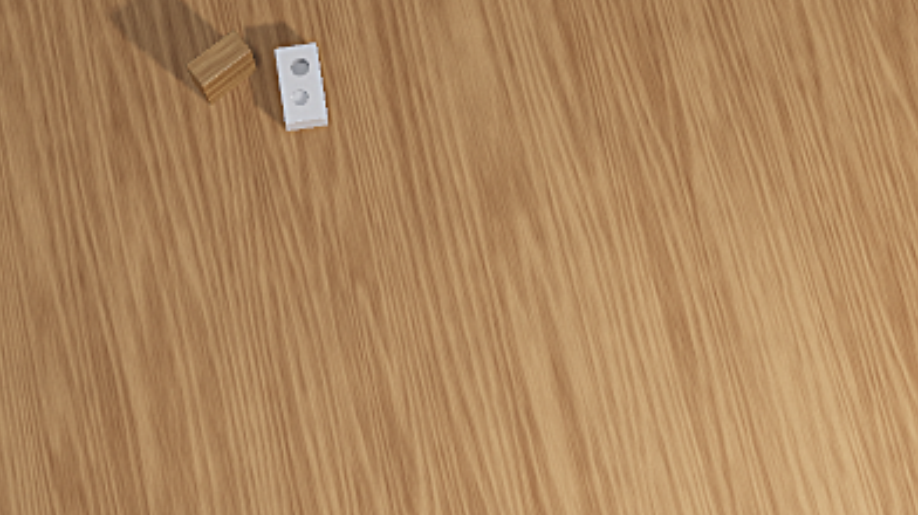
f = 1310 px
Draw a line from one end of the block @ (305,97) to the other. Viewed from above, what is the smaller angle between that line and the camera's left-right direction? approx. 81°
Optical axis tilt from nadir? approx. 8°
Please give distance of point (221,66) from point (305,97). approx. 7.4 centimetres
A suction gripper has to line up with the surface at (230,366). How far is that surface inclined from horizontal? approx. 0°
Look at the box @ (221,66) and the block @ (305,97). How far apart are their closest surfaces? approx. 1.7 centimetres
